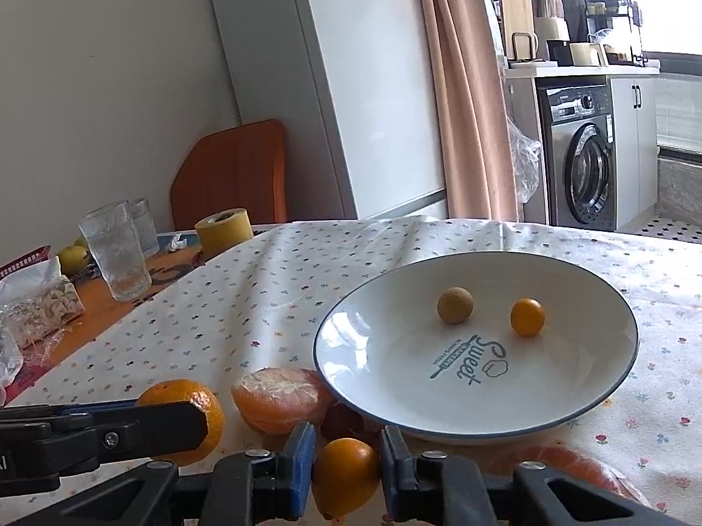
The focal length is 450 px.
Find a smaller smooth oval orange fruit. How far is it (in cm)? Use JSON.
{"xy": [526, 317], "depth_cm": 29.5}
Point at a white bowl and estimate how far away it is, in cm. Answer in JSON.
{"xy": [469, 383], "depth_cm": 27.8}
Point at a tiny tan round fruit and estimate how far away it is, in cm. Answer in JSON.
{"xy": [456, 304], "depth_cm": 33.1}
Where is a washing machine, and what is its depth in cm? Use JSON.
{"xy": [577, 114], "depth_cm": 151.4}
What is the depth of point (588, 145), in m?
1.598
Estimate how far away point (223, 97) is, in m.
1.329
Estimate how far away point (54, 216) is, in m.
1.130
